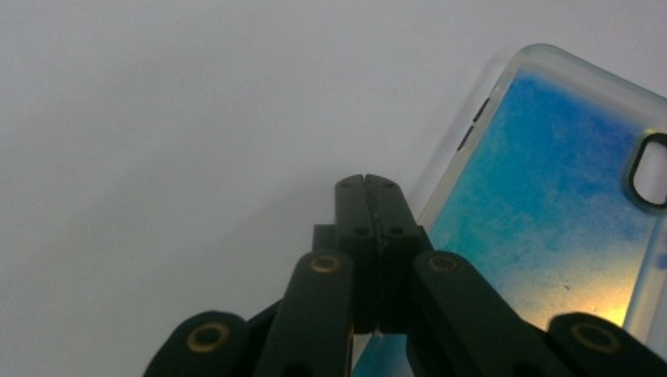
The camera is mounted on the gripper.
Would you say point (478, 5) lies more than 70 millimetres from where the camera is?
Yes.
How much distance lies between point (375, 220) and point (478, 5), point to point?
~117 millimetres.
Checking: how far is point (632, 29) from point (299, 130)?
~146 millimetres.
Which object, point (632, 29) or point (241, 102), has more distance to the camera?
Point (632, 29).
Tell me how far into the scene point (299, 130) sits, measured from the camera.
~124 millimetres.
